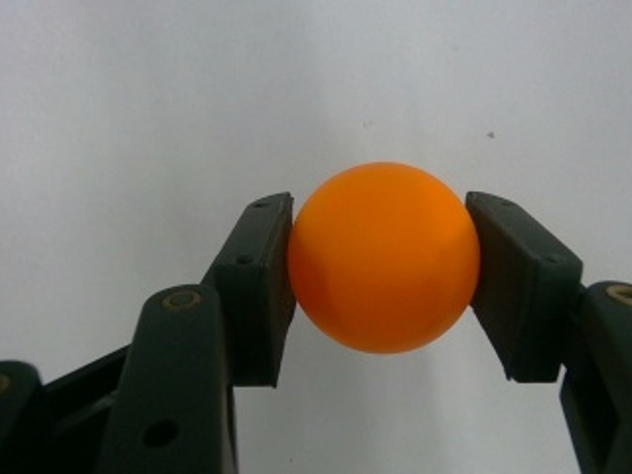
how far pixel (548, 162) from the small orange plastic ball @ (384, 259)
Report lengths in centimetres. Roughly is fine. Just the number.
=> 11
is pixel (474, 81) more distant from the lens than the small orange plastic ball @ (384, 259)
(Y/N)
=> Y
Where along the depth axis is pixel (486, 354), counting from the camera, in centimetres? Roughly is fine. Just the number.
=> 16
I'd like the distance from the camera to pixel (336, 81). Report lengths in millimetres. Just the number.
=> 160
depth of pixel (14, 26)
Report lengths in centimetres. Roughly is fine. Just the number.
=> 17
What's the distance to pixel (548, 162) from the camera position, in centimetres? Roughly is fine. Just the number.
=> 15
